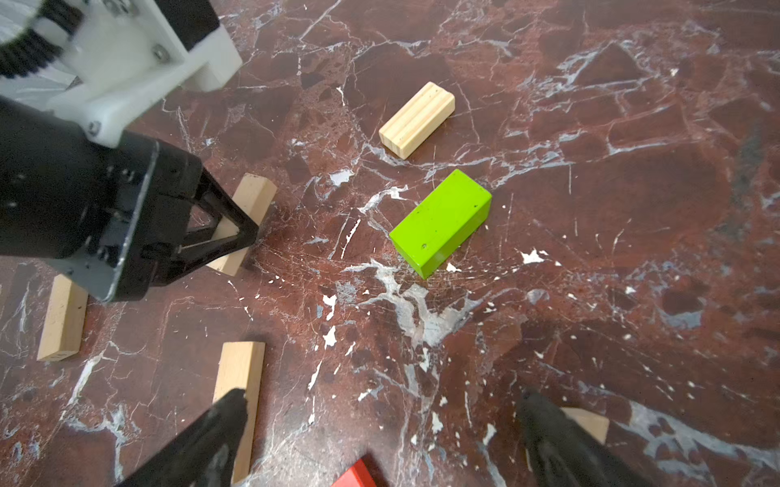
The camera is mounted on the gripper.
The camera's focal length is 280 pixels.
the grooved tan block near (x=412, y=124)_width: 3.2 cm.
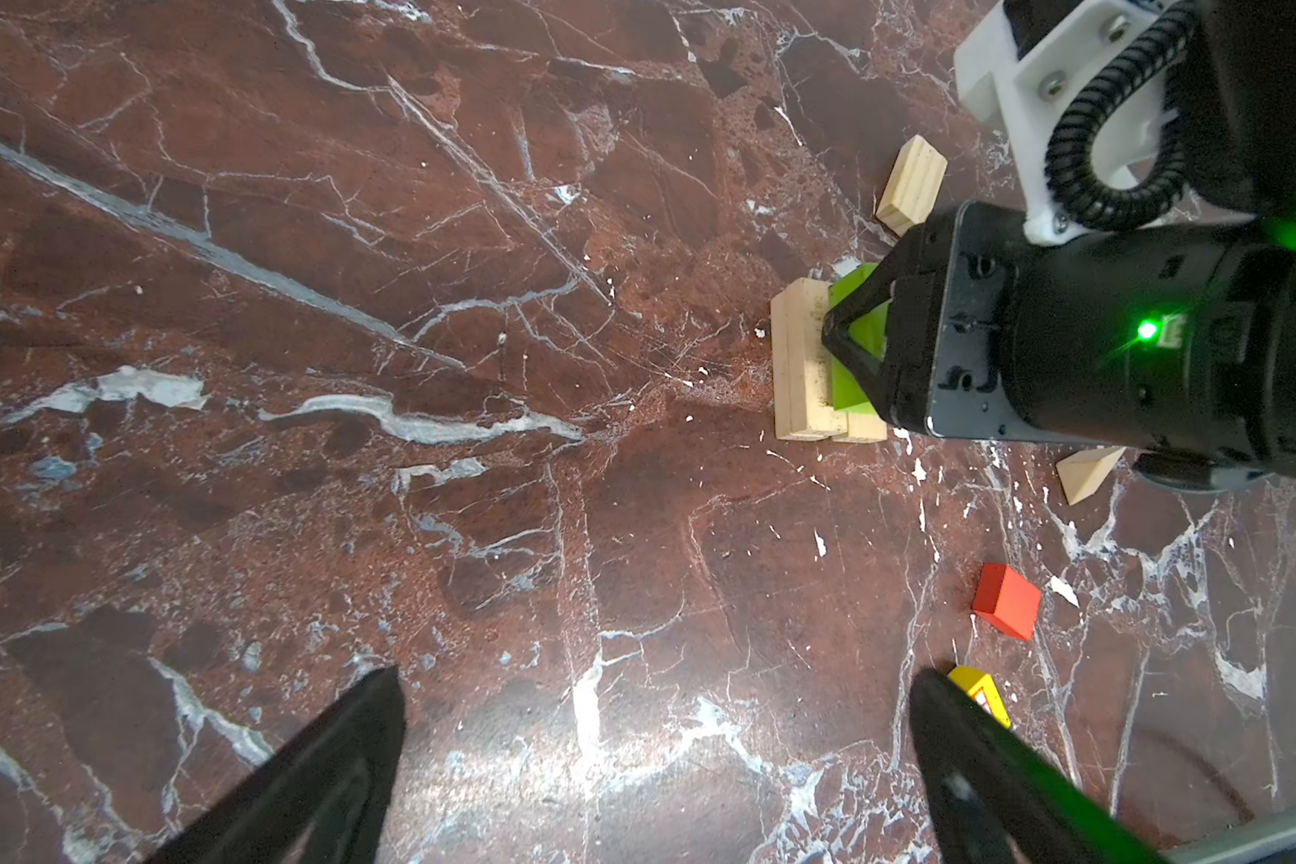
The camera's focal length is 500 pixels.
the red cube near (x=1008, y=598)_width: 3.7 cm.
